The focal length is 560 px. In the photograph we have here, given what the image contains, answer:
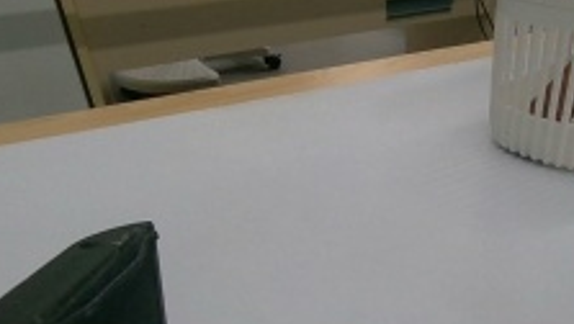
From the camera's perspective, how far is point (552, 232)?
0.862ft

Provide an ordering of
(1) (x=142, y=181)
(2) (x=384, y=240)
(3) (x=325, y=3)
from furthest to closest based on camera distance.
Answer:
(3) (x=325, y=3) → (1) (x=142, y=181) → (2) (x=384, y=240)

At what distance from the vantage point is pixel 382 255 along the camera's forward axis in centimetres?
26.3

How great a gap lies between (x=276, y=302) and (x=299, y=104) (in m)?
0.22

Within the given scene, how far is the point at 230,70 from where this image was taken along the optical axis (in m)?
2.13

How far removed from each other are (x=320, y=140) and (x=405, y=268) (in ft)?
0.46

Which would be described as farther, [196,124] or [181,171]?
[196,124]

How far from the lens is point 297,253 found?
0.895 ft

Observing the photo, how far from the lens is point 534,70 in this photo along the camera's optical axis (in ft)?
0.95

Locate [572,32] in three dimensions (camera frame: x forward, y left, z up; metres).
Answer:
(0.268, -0.143, 0.065)

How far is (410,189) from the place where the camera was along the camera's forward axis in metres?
0.31

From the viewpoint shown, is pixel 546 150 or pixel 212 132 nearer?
pixel 546 150

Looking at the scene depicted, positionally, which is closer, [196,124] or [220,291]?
[220,291]

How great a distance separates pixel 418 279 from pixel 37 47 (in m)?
1.28

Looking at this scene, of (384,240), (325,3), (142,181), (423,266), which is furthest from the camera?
(325,3)

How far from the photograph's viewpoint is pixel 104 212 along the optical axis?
1.063ft

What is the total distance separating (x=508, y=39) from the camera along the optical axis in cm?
29.6

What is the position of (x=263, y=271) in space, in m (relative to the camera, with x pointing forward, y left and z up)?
(0.264, 0.010, -0.052)

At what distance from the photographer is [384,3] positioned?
1.56 metres

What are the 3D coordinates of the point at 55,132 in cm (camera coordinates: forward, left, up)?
(47.7, 18.1, 2.2)

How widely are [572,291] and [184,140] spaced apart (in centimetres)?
26.6

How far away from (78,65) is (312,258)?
125.1 cm

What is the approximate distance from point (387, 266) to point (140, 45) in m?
1.29
